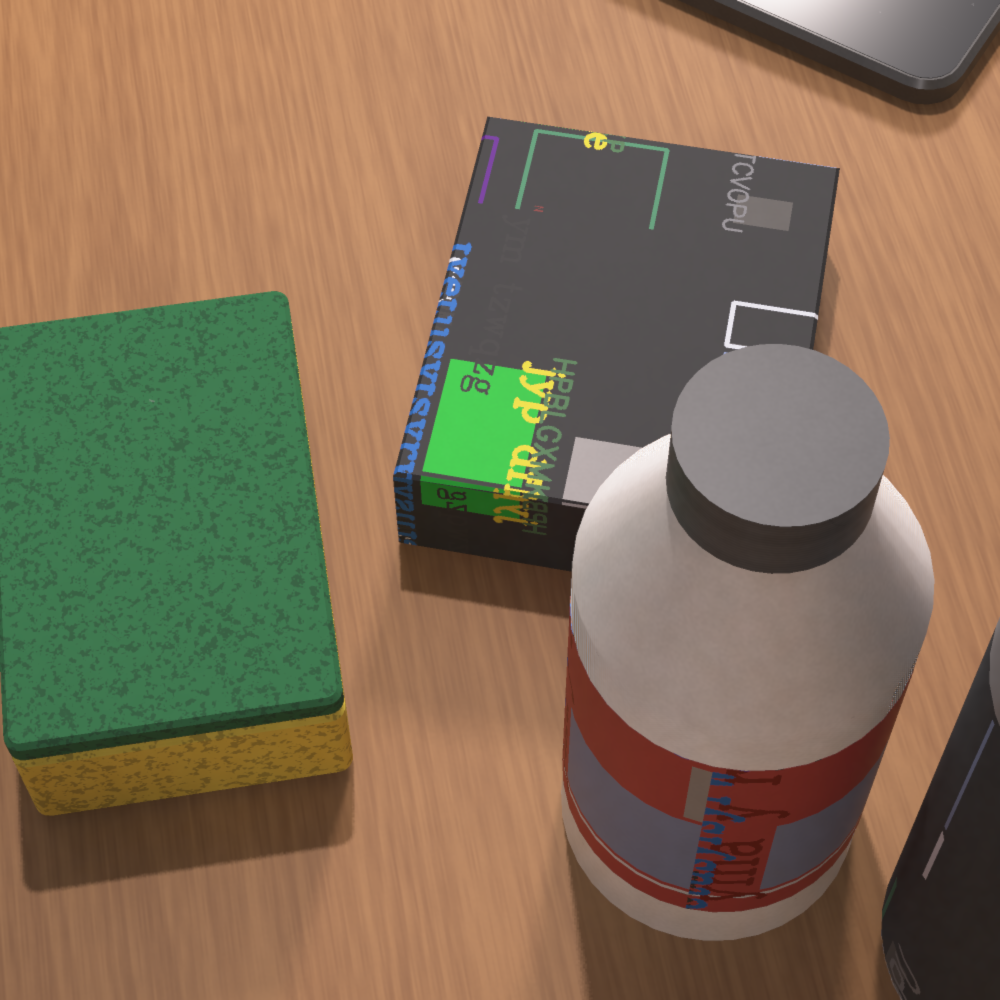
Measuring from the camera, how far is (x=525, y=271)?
0.433 m

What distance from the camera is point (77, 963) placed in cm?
38.6

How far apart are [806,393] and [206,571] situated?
0.138m

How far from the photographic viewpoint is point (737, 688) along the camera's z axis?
12.13 inches

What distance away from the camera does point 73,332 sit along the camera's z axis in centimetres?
41.9

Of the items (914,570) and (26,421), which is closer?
(914,570)

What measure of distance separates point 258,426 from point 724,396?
0.136 metres

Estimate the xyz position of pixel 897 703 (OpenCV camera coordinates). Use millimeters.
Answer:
(62, 32, 330)

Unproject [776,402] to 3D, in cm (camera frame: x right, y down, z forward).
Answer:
(3.8, -1.4, 29.5)

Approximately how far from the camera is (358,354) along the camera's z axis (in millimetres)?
455

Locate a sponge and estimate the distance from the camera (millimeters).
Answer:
(162,558), 392 millimeters

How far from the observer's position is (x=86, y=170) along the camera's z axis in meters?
0.482

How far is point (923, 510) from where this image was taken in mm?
435

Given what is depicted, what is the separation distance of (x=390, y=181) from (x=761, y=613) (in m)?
0.208

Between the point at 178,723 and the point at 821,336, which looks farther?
the point at 821,336

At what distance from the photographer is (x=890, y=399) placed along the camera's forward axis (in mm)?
449

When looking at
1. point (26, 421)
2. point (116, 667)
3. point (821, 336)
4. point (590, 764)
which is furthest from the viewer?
point (821, 336)

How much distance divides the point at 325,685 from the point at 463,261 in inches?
4.00
